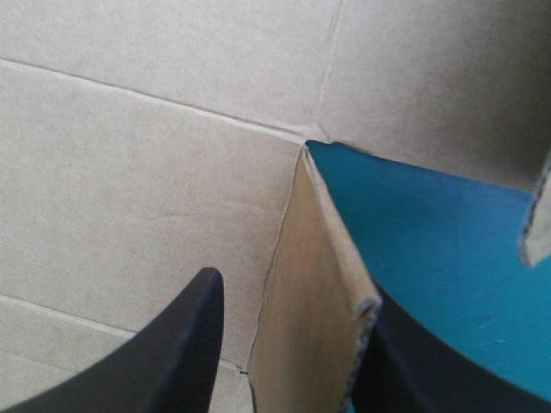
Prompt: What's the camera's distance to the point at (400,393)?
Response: 6.9 cm

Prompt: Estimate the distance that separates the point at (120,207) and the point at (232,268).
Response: 4.9 cm

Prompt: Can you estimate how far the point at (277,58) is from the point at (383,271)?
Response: 8.5 cm

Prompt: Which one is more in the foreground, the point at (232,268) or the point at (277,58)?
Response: The point at (277,58)

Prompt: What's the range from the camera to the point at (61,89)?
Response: 15.4 cm

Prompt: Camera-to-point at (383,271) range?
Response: 15.7 cm

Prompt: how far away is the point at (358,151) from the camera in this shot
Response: 14.6 cm

